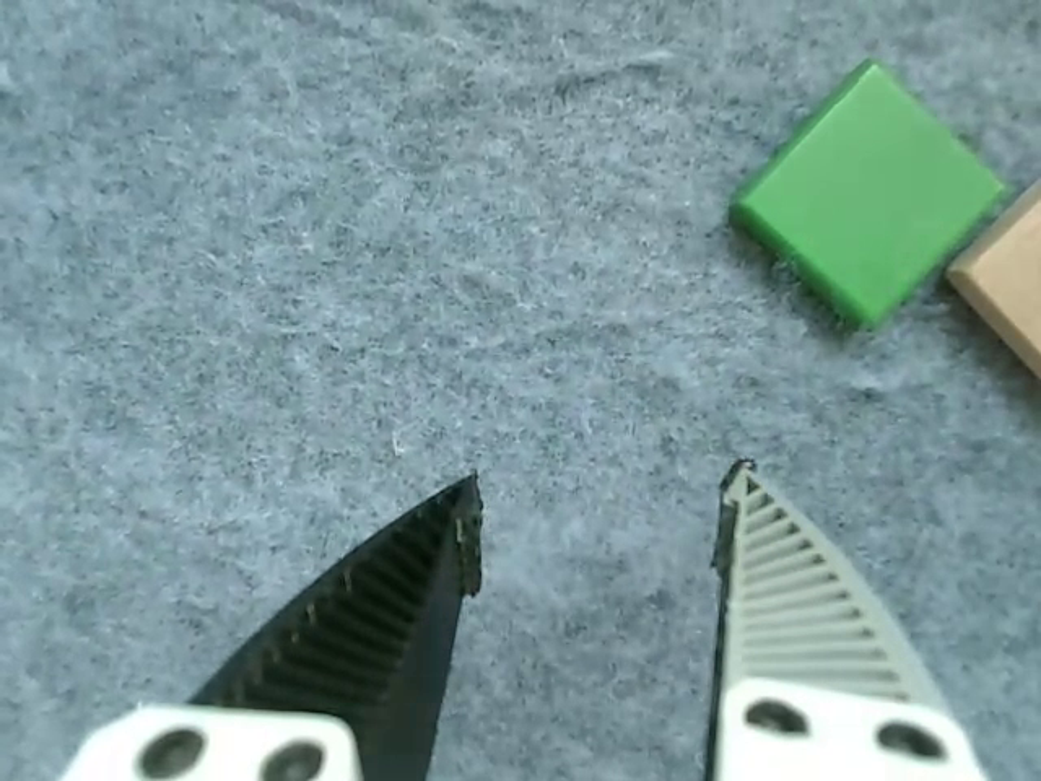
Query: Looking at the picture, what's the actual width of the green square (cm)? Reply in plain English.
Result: It's about 3.6 cm across.
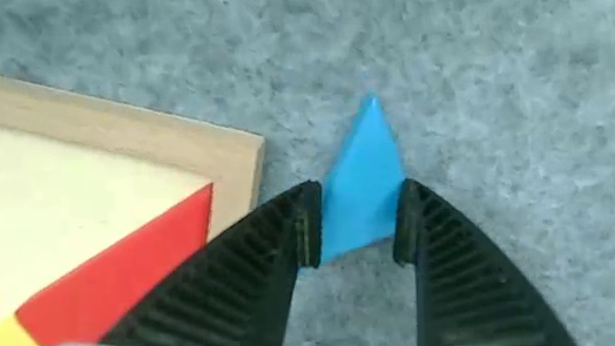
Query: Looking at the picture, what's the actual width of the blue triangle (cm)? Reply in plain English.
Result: It's about 1.7 cm across.
